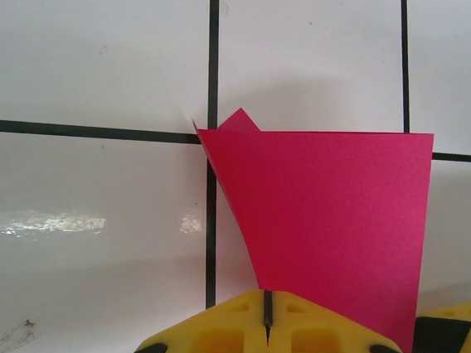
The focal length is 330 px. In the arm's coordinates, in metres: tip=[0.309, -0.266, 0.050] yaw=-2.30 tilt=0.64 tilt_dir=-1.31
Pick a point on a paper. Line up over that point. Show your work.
Paper: pixel (328, 205)
Going straight down, the gripper lands at: (229, 279)
Offset right in the picture ≈ 0.033 m
Offset up in the picture ≈ 0.029 m
Picture right, in the arm's axes = (cos(yaw), sin(yaw)) = (cos(-2.30), sin(-2.30)) = (-0.666, -0.746)
Picture up, in the arm's axes = (-sin(yaw), cos(yaw)) = (0.746, -0.666)
Move = offset right × picture right + offset up × picture up = 0.033 × (-0.666, -0.746) + 0.029 × (0.746, -0.666) = (0.000, -0.044) m
New position = tip + move = (0.309, -0.266) + (0.000, -0.044) = (0.309, -0.310) m
Length of the move = √(0.000² + (-0.044)²) = 0.044 m
Lined up before the move (within 0.02 m)? 0.044 ≥ 0.02, so no
